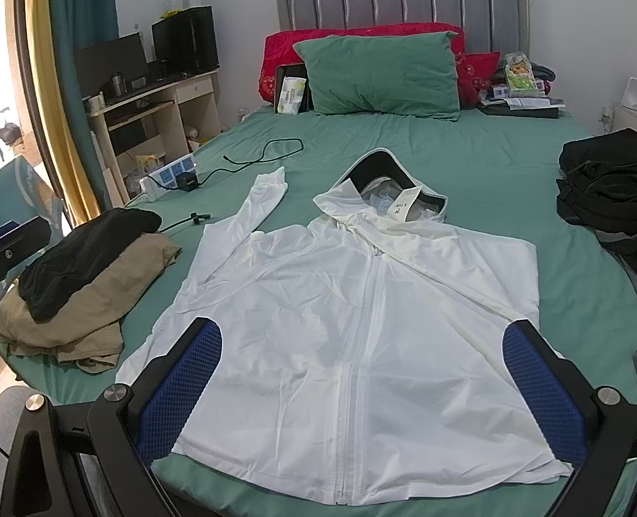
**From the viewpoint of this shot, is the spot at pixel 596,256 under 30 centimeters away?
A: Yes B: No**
B

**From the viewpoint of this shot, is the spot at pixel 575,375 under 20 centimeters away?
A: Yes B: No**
A

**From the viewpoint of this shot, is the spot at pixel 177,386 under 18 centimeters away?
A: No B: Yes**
B

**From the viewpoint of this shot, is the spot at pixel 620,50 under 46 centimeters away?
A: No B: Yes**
A

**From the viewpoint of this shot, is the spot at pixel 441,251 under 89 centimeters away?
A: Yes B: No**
A

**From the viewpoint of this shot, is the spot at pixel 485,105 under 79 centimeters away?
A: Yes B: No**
B

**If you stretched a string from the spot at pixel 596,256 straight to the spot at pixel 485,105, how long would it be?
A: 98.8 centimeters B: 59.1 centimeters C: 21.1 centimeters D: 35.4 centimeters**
A

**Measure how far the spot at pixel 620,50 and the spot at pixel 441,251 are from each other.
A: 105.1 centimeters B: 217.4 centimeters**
B

